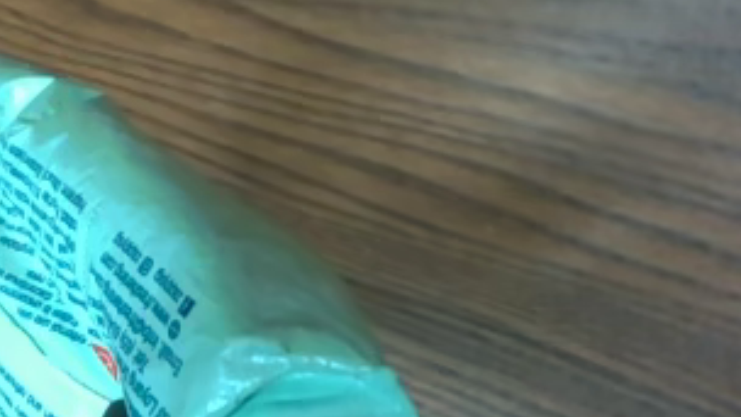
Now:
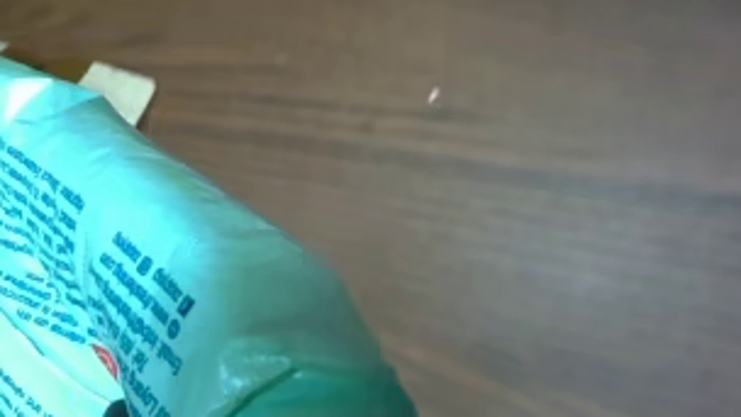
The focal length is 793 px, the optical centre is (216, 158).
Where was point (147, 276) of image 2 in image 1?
moved
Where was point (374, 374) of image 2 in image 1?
on the gripper
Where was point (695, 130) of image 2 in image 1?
out of view
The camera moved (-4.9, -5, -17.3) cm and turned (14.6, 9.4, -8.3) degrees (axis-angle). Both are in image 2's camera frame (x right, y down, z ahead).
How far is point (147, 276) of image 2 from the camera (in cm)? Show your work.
Same point in image 1: it moved, so can't triangulate
Depth by eye ≈ 8.8 cm
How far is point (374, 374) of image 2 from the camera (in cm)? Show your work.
Same point in image 1: it moves with the camera, so can't triangulate
Depth by eye ≈ 7.8 cm
